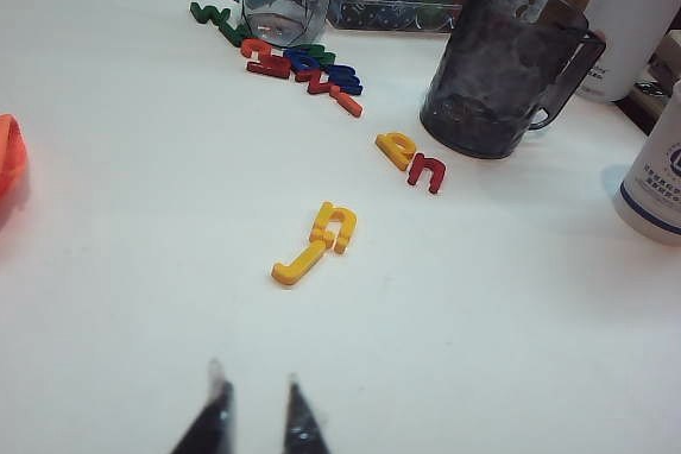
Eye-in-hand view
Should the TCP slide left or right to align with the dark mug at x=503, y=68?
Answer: right
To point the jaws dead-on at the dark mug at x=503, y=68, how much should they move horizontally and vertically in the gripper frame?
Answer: right 12.3 cm; down 3.4 cm
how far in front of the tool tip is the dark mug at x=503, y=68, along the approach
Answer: 25.9 cm
